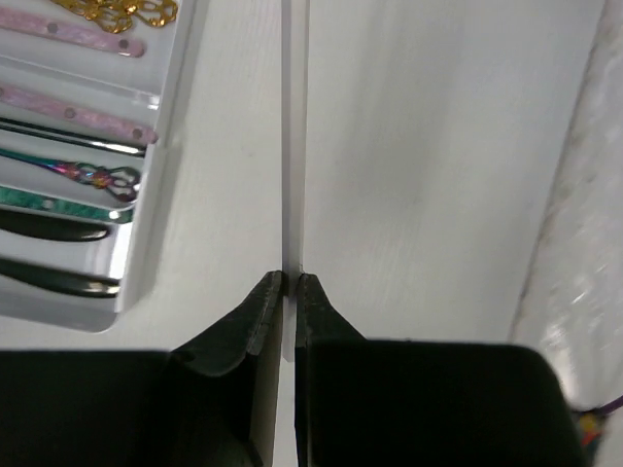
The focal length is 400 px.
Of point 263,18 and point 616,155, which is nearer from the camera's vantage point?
point 263,18

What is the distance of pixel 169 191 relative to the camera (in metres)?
0.302

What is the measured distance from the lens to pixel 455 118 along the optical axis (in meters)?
0.333

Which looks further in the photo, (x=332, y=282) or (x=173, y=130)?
(x=332, y=282)

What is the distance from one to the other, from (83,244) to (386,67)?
0.269 m

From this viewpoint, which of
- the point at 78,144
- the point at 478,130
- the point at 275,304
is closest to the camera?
the point at 275,304

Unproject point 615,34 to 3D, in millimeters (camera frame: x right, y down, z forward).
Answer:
(258, -169, 345)

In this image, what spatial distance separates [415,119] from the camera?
12.88 inches

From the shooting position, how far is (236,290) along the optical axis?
32.0cm

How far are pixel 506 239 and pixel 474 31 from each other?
0.575 ft

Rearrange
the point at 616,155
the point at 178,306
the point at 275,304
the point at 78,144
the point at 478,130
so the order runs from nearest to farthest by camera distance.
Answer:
the point at 275,304, the point at 78,144, the point at 178,306, the point at 478,130, the point at 616,155

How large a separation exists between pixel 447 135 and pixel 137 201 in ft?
0.804

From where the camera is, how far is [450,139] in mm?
334

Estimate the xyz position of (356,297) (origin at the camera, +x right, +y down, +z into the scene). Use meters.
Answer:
(0.038, 0.054, 0.338)

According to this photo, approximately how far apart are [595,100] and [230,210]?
326 millimetres

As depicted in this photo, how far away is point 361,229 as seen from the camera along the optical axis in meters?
0.331

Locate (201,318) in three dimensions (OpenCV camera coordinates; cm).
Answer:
(-8.8, 6.8, 31.8)

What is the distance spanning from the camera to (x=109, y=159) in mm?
287

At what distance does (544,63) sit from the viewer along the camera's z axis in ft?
1.112

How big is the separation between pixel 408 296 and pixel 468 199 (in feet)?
0.319

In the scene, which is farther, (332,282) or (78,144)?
(332,282)

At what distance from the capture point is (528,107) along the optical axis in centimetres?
34.2

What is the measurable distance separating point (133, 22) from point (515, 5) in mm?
298
